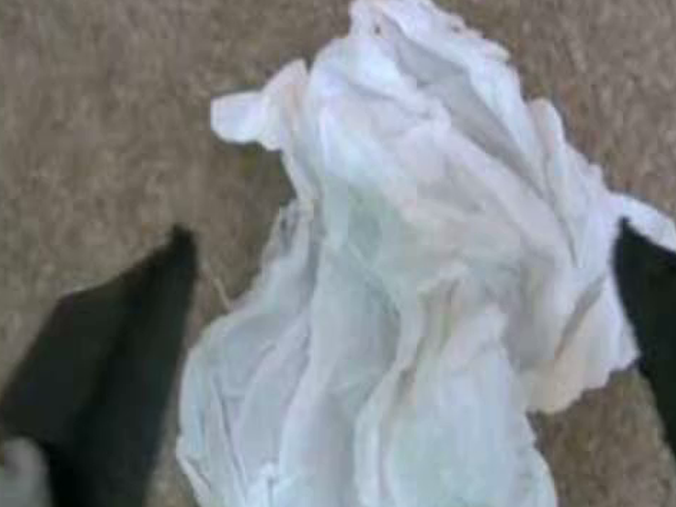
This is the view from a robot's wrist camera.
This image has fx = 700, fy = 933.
The tissue near x=406, y=335 appears at a camera distance of 5.3 inches.
Between point x=375, y=219 and point x=640, y=274, the one that lies farther from the camera is point x=375, y=219.
In camera coordinates, point x=406, y=105 has a depth of 5.5 inches.
